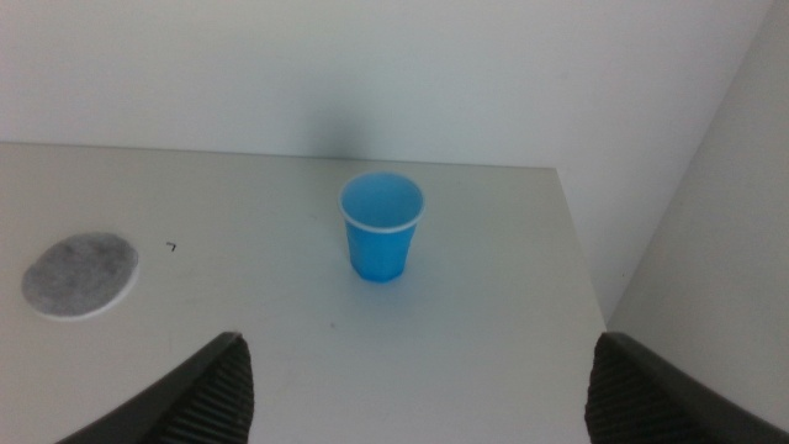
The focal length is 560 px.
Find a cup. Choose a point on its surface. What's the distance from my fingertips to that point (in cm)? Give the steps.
Where the fingertips would meet: at (425, 369), depth ≈ 11.9 cm
Cup: at (382, 201), depth ≈ 48.2 cm
Forward = object depth - fingertip depth = 48.2 - 11.9 = 36.3 cm
Right of the fingertips ≈ -1.7 cm
Down from the fingertips ≈ -4.8 cm
Total distance = √(forward² + right² + down²) = √(36.3² + (-1.7)² + (-4.8)²) = 36.7 cm
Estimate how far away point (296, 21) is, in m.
0.502
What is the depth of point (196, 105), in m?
0.567
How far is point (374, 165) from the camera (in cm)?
61.0
